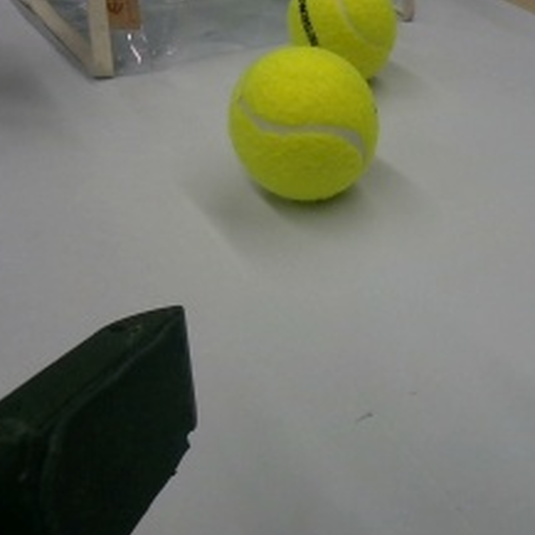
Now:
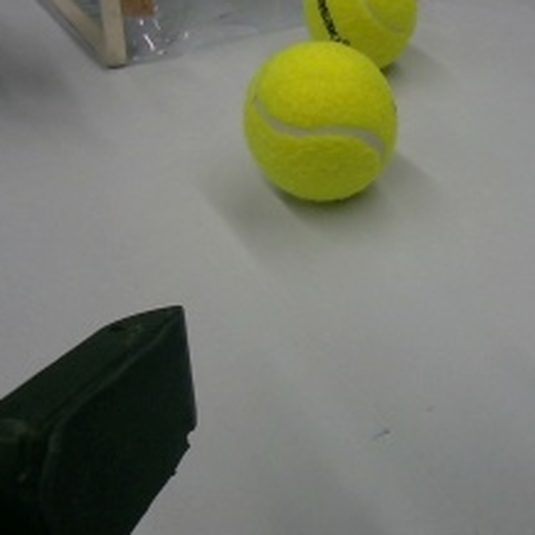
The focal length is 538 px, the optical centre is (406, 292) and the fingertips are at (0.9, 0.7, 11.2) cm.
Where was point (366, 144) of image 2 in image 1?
[348, 142]
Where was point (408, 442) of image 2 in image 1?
[394, 439]
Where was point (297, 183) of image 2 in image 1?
[280, 181]
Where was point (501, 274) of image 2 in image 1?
[483, 272]
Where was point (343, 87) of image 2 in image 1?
[326, 87]
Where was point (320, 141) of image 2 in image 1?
[304, 138]
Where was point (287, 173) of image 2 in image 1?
[270, 171]
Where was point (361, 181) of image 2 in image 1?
[343, 179]
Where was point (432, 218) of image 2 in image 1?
[414, 218]
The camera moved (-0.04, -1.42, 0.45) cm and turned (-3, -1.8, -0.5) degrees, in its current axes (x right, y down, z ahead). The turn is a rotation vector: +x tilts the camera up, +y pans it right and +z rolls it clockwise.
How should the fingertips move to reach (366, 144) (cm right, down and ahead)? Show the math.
Same point in image 1: (348, 142)
Lens distortion: small
Corrected for the turn = (348, 142) rotated by (3, 1.8, 0.5) degrees = (366, 111)
Disparity in y = 111 - 144 = -33 px
Pixels from centre = 111 - 292 = -181 px
Depth = (focal length * move down - pixels from centre * move ahead) / disparity = (538 * (-1.42) - (-181) * 0.45) / (-33) = (-763.96 - (-81.45)) / (-33) = -682.51 / (-33) = 20.7 cm
Right of the camera = (x - centre x) * depth / focal length = (366 - 406) * 20.7 / 538 = -1.5 cm
Down from the camera = (y - centre y) * depth / focal length = (144 - 292) * 20.7 / 538 = -5.7 cm
From the fingertips = (right, down, depth) - fingertips = (-1.5, -5.7, 20.7) - (0.9, 0.7, 11.2) = (-2.4, -6.4, 9.5) cm
Would closing now pinch that exact spot? no
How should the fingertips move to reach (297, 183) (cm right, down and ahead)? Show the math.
Same point in image 1: (280, 181)
Lens distortion: small
Corrected for the turn = (280, 181) rotated by (3, 1.8, 0.5) degrees = (297, 151)
Disparity in y = 151 - 183 = -32 px
Pixels from centre = 151 - 292 = -141 px
Depth = (focal length * move down - pixels from centre * move ahead) / disparity = (538 * (-1.42) - (-141) * 0.45) / (-32) = (-763.96 - (-63.45)) / (-32) = -700.51 / (-32) = 21.9 cm
Right of the camera = (x - centre x) * depth / focal length = (297 - 406) * 21.9 / 538 = -4.4 cm
Down from the camera = (y - centre y) * depth / focal length = (183 - 292) * 21.9 / 538 = -4.4 cm
From the fingertips = (right, down, depth) - fingertips = (-4.4, -4.4, 21.9) - (0.9, 0.7, 11.2) = (-5.3, -5.1, 10.7) cm
Would closing now pinch that exact spot? no
